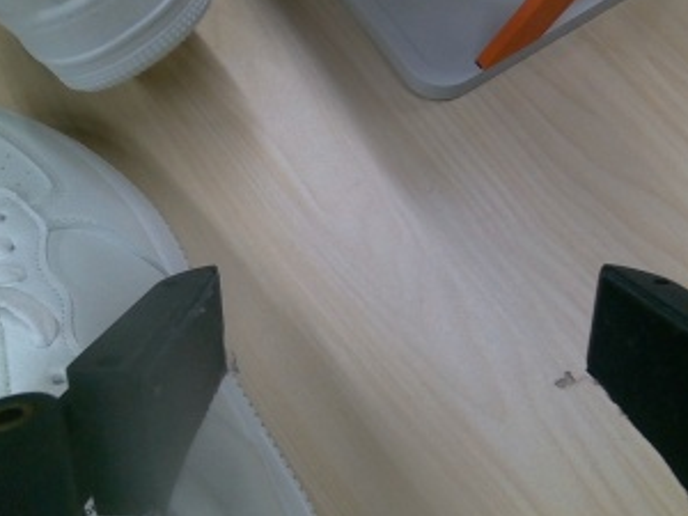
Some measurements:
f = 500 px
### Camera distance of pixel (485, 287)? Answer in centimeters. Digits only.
23.5

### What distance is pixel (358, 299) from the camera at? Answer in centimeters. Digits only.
23.7

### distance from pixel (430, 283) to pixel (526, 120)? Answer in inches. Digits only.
4.0

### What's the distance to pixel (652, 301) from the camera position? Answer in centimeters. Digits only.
8.1

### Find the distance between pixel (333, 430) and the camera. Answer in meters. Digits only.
0.223

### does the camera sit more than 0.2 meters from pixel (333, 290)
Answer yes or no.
Yes

